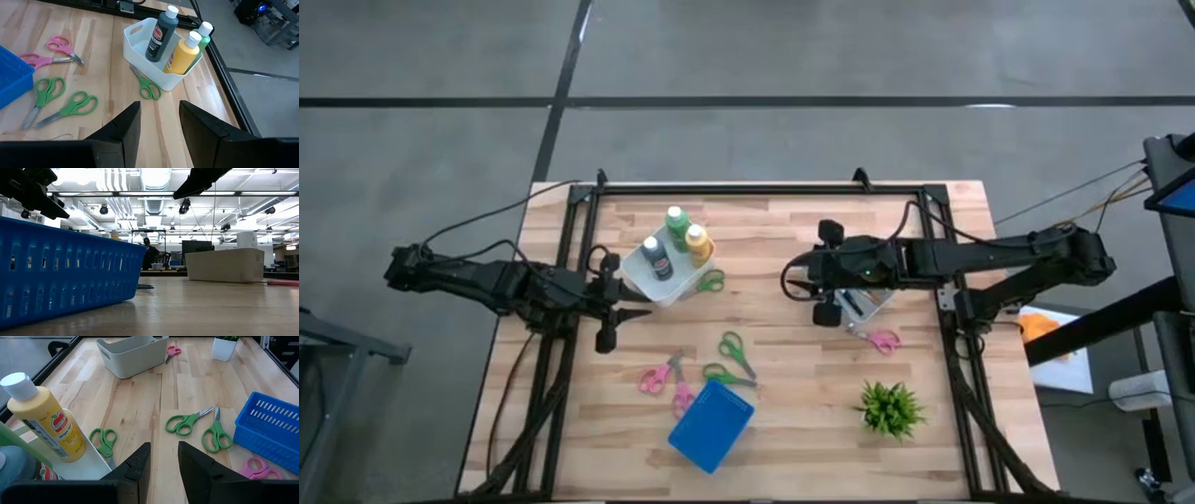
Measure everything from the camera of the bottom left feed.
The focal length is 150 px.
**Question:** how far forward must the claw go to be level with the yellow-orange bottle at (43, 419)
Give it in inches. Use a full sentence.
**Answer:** Looking down the gripper's axis, the fingertips are behind the yellow-orange bottle at (43, 419) by 3.3 inches.

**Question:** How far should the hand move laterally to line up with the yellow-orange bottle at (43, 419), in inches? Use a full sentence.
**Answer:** The side offset from the fingertips to the yellow-orange bottle at (43, 419) works out to 5.8 inches left.

